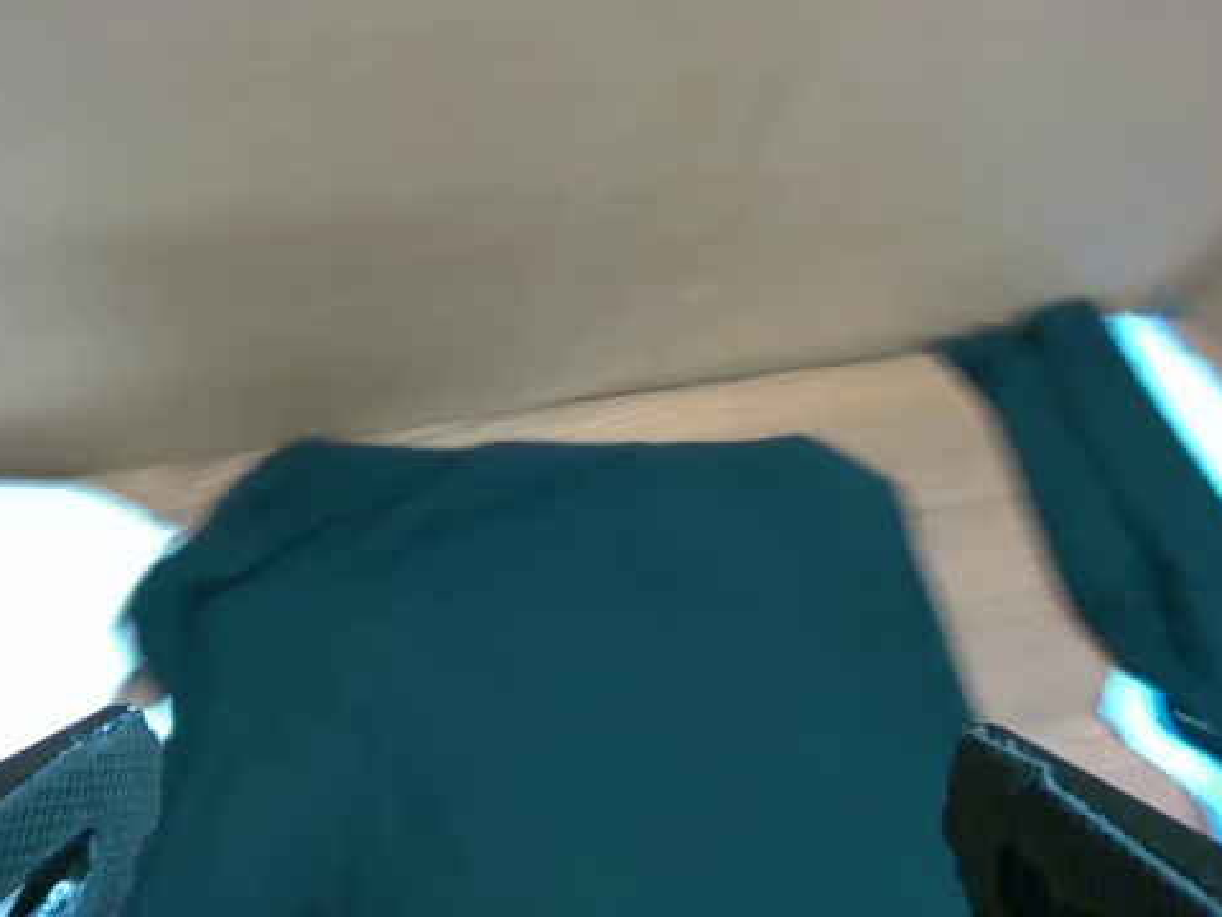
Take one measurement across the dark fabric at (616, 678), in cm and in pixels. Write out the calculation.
True span ≈ 58.8 cm
Edge pixels: (167, 682), (953, 675)
Span in pixels = √((953 − 167)² + (682 − 675)²) = 786 px
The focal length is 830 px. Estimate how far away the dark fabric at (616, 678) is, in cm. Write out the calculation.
Depth = focal length × true span / span in pixels = 830 × 58.8 / 786 = 62.1 cm
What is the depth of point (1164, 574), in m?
0.72
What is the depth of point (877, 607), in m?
0.68
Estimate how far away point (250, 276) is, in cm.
49.9
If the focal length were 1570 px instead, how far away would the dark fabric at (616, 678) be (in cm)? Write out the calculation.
Depth = focal length × true span / span in pixels = 1570 × 58.8 / 786 = 117.5 cm
